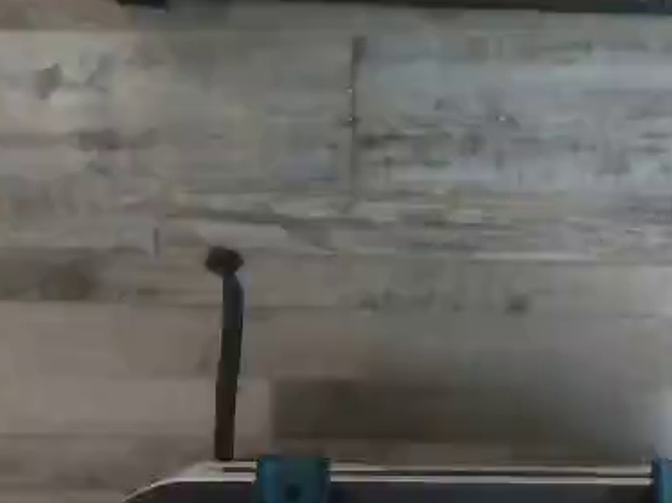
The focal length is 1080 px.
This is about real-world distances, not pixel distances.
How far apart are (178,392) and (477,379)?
275 mm

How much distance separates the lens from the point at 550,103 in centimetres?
98.9

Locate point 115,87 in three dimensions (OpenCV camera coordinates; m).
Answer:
(-0.201, -0.150, 1.028)

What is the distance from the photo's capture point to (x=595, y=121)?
38.74 inches

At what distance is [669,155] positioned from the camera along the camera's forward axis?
976mm

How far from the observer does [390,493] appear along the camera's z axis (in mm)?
661

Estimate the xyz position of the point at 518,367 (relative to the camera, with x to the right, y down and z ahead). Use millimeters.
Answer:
(166, 105, 973)

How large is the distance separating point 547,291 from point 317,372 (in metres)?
0.22

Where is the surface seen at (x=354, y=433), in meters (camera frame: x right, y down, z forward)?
(0.017, 0.167, 0.983)

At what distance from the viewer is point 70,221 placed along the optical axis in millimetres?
1023

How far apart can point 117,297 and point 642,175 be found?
494 millimetres

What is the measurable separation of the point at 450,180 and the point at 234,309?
0.23 metres

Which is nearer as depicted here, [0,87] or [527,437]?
[527,437]

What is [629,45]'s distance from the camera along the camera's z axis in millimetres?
988

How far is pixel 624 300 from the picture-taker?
3.177 ft

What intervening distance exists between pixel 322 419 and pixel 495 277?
0.672 feet

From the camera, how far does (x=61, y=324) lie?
101.7 cm

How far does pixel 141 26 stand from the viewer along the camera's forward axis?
1030mm

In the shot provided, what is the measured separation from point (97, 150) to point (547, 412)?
1.566 ft

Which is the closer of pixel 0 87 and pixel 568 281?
pixel 568 281
